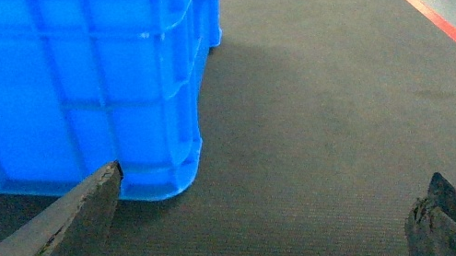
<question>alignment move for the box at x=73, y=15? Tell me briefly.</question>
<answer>It needs 9.5cm to the left and 0.7cm up.</answer>
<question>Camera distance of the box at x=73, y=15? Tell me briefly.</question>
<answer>Depth: 19.6cm.</answer>
